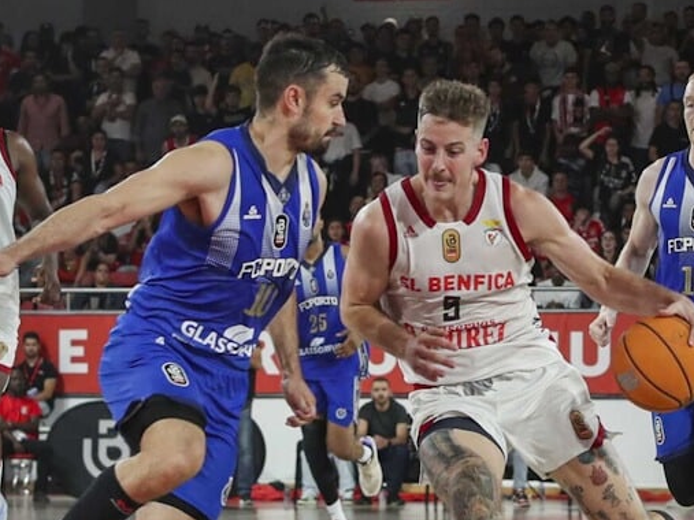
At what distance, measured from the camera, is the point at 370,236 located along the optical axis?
601 centimetres

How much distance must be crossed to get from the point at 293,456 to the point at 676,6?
10318 millimetres

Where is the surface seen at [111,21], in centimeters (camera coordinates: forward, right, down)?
(2438, -352, -357)

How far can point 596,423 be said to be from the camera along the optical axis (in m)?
5.94

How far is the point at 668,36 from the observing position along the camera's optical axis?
20643mm

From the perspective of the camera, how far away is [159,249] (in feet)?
19.0

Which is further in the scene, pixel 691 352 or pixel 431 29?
pixel 431 29

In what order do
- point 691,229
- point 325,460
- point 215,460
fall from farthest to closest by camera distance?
point 325,460
point 691,229
point 215,460

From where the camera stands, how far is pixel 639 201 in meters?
7.99

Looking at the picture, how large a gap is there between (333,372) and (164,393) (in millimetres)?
5934

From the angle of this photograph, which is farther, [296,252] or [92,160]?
[92,160]

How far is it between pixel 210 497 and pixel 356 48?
52.7 ft

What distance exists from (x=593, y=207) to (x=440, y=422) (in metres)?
12.4

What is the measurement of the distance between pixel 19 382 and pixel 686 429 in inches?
365

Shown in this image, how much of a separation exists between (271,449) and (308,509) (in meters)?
1.23

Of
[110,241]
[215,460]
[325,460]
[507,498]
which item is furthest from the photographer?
[110,241]

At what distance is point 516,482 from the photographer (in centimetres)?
1473

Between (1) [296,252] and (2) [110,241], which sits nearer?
(1) [296,252]

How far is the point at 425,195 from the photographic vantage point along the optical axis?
238 inches

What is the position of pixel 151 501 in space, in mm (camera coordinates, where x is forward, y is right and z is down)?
(5532, -663, 818)

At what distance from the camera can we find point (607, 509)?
586cm

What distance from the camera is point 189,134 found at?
65.3ft

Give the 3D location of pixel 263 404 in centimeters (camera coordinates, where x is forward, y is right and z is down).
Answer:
(1562, -80, 138)
